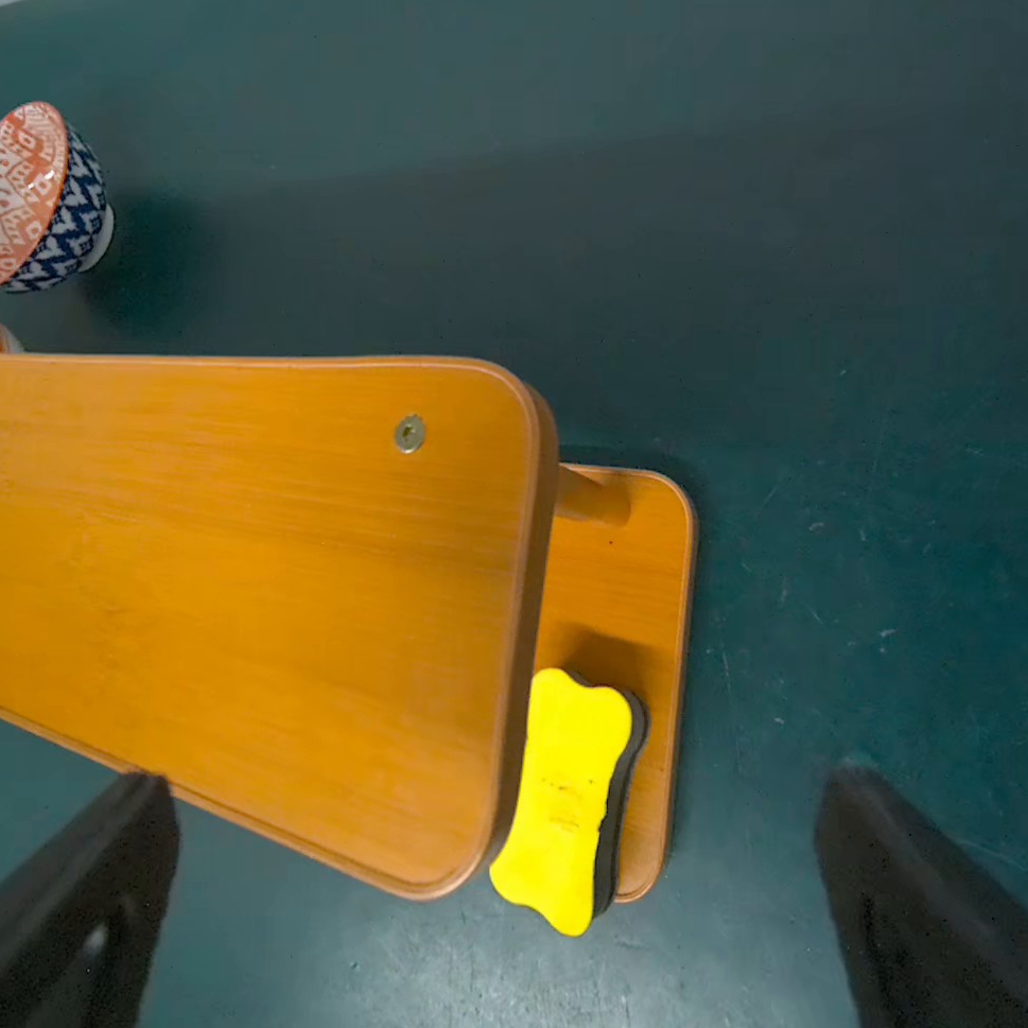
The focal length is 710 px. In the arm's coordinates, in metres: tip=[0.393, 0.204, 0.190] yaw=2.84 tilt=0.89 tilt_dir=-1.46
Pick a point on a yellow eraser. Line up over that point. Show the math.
Yellow eraser: pixel (562, 798)
Spot straight below the gripper: (719, 744)
Offset right in the picture ≈ -0.046 m
Offset up in the picture ≈ -0.015 m
Picture right, in the arm's axes = (cos(yaw), sin(yaw)) = (cos(2.84), sin(2.84)) = (-0.955, 0.297)
Picture up, in the arm's axes = (-sin(yaw), cos(yaw)) = (-0.297, -0.955)
Move = offset right × picture right + offset up × picture up = -0.046 × (-0.955, 0.297) + (-0.015) × (-0.297, -0.955) = (0.048, 0.001) m
New position = tip + move = (0.393, 0.204) + (0.048, 0.001) = (0.441, 0.205) m
Distance to move = √(0.048² + 0.001²) = 0.048 m
Already lined up (within 0.02 m)? 0.048 ≥ 0.02, so no
